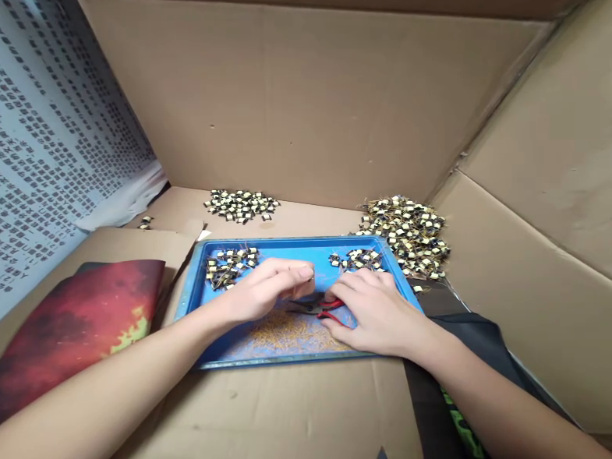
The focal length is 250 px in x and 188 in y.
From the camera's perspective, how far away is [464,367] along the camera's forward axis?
272 millimetres

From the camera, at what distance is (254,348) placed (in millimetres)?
324

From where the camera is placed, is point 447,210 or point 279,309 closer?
point 279,309

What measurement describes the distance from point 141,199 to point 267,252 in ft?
1.065

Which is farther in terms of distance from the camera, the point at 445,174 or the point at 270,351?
the point at 445,174

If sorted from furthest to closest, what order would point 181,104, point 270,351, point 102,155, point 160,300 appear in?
point 102,155 > point 181,104 > point 160,300 > point 270,351

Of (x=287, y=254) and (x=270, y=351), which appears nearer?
(x=270, y=351)

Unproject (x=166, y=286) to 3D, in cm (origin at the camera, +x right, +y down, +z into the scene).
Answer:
(-21.3, 11.6, 37.8)

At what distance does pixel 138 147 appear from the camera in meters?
0.542

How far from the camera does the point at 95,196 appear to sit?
450 mm

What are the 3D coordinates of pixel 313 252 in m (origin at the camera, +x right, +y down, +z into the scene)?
(0.012, 0.055, 0.449)

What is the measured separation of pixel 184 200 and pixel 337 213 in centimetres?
34.5

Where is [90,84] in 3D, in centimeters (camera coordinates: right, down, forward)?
(-37.1, -33.2, 40.1)

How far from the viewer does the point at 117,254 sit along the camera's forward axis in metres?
0.405

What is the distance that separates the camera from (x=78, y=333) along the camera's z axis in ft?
0.959

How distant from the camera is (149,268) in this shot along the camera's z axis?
34.1 centimetres

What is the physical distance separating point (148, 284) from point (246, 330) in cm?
15.4

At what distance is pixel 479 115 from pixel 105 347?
2.065 feet

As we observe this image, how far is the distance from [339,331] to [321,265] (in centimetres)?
14.5

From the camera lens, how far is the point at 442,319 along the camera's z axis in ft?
1.248

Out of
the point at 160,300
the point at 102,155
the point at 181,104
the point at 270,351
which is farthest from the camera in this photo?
the point at 102,155

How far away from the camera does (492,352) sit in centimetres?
36.2

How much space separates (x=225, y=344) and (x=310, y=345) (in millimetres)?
110
